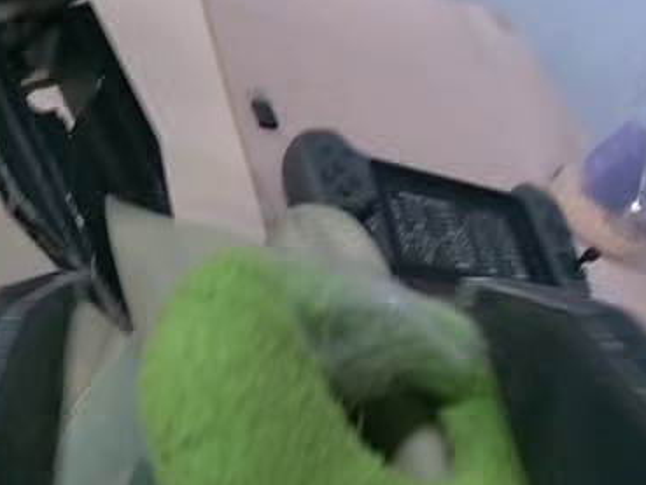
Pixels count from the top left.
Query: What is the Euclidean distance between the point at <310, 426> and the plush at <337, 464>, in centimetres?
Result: 0.5 cm
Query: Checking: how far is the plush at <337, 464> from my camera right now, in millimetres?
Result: 80 mm
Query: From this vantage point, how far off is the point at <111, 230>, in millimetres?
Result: 136 mm
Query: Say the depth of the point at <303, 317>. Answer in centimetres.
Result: 9.1 cm
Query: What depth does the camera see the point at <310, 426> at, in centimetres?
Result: 7.9 cm
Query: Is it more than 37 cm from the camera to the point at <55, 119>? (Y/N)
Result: N
